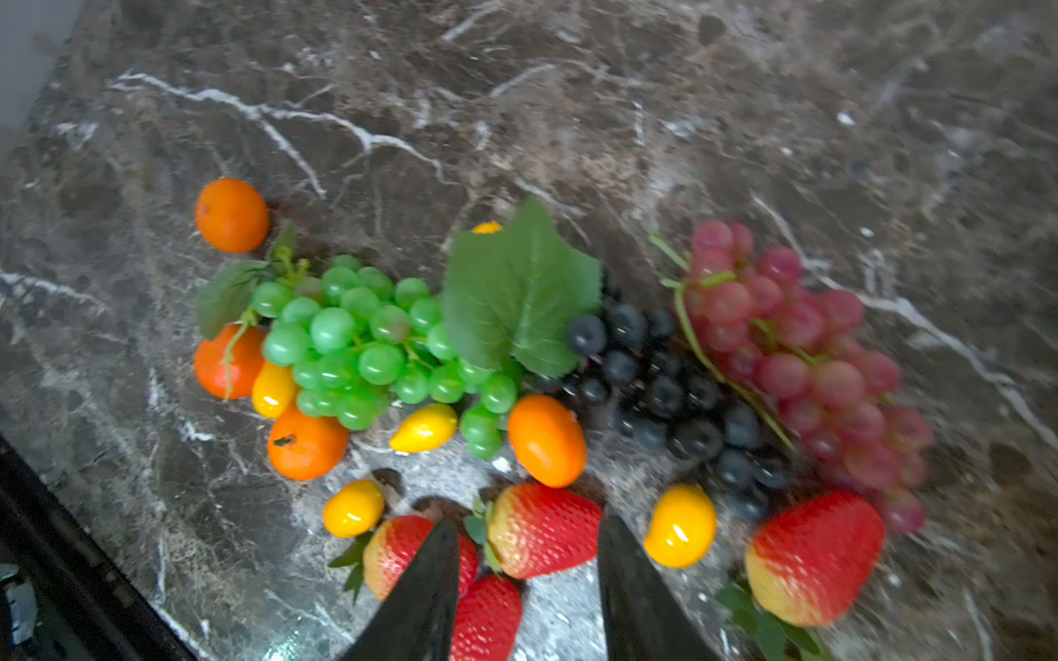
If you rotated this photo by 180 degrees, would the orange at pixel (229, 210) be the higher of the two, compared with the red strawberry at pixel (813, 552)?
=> No
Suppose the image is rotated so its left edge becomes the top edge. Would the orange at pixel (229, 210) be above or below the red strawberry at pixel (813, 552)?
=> Above
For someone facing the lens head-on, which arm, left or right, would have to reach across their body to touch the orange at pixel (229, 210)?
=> Left
